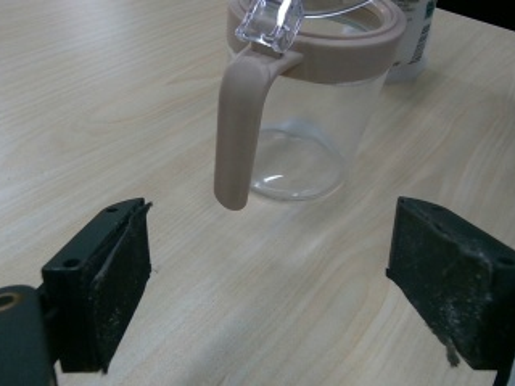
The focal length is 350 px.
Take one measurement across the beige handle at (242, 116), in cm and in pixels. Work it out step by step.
Actual span ≈ 6.2 cm
Edge pixels: (214, 191), (267, 54)
Apparent span = √((267 - 214)² + (191 - 54)²) = 147 px
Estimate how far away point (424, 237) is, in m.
0.07
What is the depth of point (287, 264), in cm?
16.9
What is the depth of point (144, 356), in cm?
13.6
